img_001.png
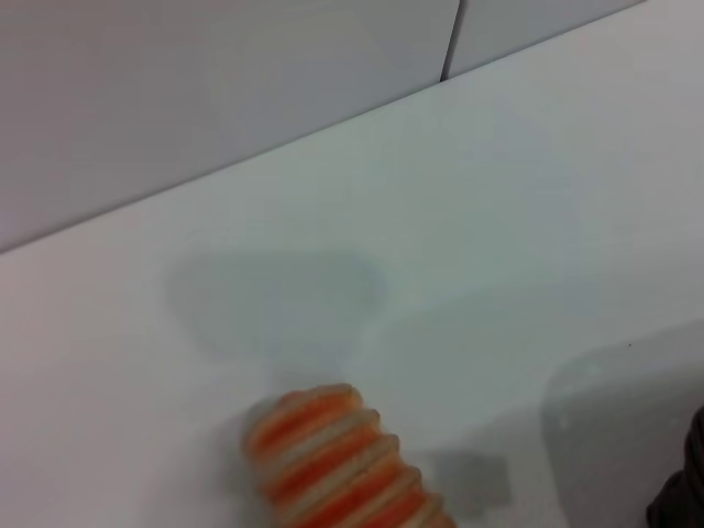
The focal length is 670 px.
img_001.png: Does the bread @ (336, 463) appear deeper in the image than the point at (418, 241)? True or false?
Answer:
false
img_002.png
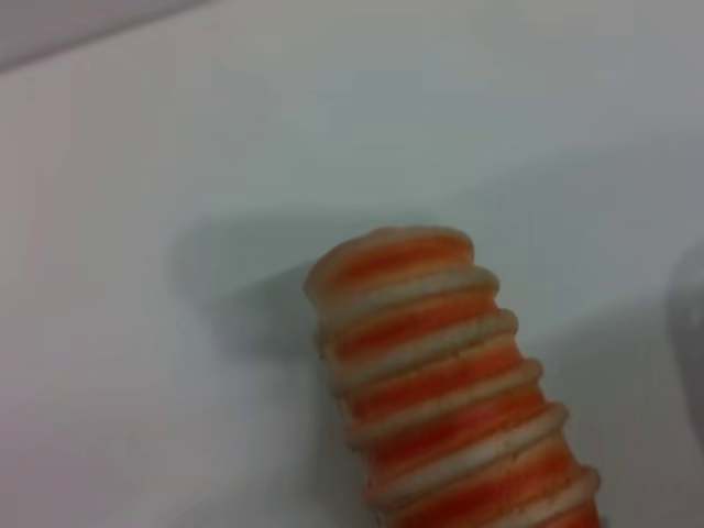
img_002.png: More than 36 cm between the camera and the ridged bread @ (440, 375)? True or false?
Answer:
false
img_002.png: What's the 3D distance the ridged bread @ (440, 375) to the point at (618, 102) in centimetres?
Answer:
~14.9 cm
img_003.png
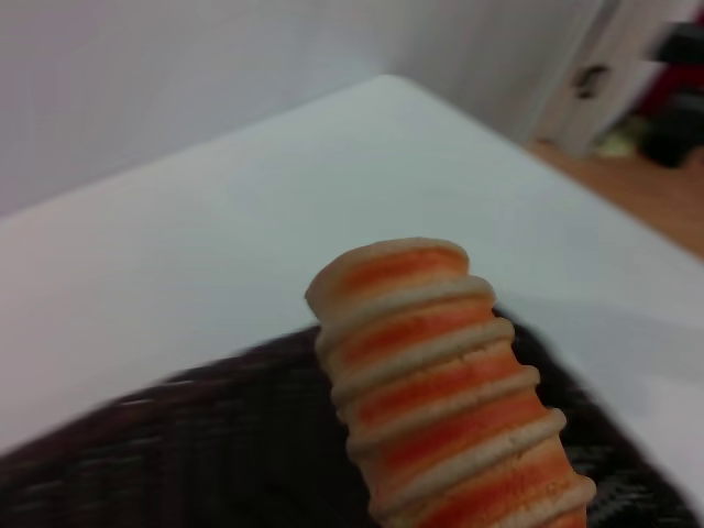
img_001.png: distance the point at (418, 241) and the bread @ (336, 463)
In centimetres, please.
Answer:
About 13.3 cm, straight-line.
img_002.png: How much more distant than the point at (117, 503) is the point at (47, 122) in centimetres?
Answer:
The point at (47, 122) is 4.3 cm farther back.
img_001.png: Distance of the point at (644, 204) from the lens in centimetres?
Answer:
Roughly 36.1 cm from the viewpoint.
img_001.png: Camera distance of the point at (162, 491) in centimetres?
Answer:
Looks like 29.8 cm.
